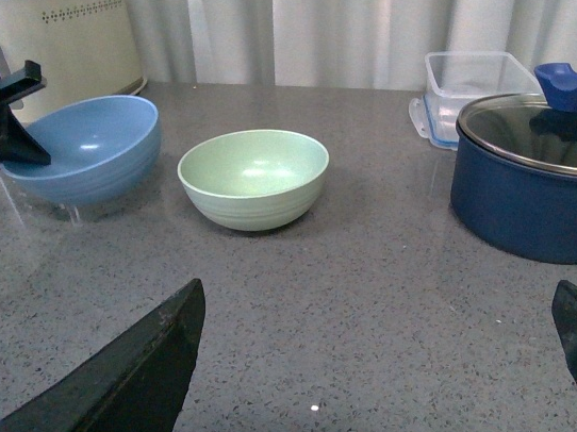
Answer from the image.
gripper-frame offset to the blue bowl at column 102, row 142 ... Left 10.1 inches, down 4.1 inches, forward 13.4 inches.
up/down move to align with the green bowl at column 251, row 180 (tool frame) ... Down 5.3 inches.
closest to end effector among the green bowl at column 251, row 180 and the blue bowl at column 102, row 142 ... The green bowl.
